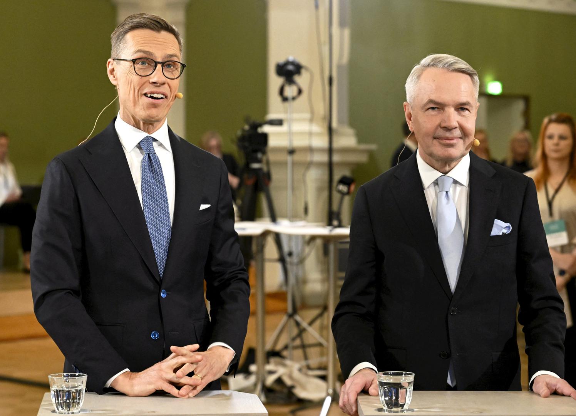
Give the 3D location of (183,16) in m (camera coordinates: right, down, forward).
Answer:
(-1.15, -2.11, 8.54)

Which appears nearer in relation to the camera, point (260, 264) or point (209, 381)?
point (209, 381)

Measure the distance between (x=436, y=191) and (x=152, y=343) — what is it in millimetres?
744

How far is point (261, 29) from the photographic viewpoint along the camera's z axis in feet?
30.1

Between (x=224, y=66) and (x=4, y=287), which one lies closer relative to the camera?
(x=4, y=287)

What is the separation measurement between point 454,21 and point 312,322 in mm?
5864

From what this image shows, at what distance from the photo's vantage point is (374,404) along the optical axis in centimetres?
150

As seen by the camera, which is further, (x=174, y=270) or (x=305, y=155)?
(x=305, y=155)

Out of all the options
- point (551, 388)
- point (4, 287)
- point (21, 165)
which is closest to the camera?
point (551, 388)

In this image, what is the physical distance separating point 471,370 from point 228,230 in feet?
2.12

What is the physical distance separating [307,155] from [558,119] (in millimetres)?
3511

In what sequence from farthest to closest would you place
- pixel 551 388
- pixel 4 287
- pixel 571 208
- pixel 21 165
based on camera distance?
1. pixel 21 165
2. pixel 4 287
3. pixel 571 208
4. pixel 551 388

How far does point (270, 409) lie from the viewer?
415 centimetres

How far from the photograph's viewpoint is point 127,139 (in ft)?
5.86

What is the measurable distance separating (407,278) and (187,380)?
558 mm

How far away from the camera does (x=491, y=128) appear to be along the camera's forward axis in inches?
407

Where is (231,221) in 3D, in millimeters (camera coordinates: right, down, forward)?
(-135, 32, 1867)

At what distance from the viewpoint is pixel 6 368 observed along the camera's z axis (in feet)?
16.9

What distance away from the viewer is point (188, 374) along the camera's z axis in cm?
177

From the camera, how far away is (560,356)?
170 cm

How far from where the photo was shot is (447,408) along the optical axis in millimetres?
1452

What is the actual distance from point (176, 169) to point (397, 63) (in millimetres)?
7713

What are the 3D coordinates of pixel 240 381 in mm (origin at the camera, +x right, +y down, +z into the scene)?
(-274, 991, 4434)
